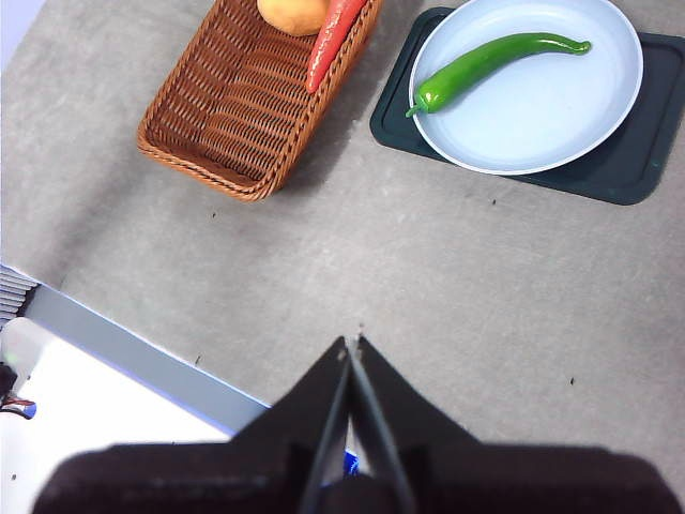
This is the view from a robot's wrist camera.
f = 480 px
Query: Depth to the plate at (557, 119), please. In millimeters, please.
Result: 436 mm
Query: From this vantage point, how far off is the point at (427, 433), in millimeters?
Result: 81 mm
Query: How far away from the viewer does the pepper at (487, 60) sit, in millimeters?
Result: 449 mm
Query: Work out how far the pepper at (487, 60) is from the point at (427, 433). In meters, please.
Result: 0.438 m
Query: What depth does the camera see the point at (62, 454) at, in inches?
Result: 21.4 in
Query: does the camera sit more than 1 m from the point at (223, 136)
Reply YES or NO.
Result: NO
